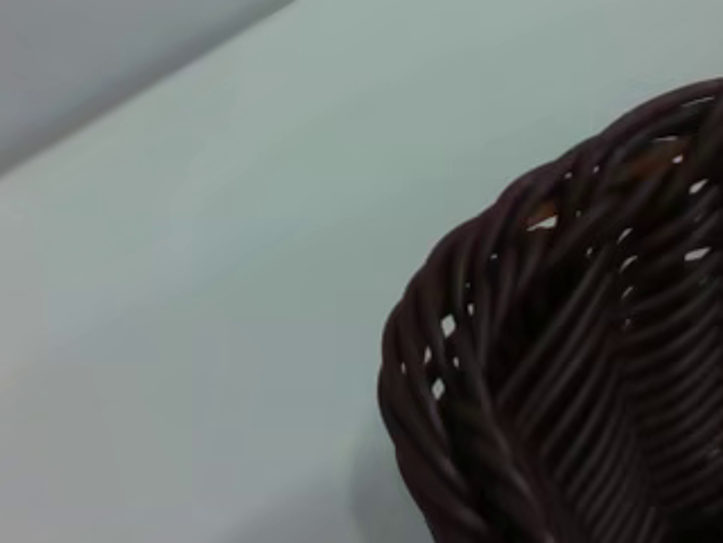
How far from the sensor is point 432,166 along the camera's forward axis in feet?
1.401

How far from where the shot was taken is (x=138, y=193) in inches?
17.40

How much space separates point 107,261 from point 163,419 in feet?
0.206

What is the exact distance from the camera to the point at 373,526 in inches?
14.26

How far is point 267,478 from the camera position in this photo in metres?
0.376

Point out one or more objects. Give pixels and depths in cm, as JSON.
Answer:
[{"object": "white tabletop", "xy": [136, 385], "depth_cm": 39.9}]

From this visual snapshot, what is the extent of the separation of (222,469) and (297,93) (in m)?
0.137

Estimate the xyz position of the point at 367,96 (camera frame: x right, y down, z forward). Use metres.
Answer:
(0.002, -0.058, 0.449)

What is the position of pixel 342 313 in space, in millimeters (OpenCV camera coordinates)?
(-6, 12, 402)

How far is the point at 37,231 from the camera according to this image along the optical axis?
440 mm

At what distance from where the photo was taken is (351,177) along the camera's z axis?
0.430m

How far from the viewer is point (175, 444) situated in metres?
0.386

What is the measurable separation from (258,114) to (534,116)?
0.091m

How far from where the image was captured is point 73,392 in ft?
1.320

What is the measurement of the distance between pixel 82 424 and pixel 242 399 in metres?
0.047
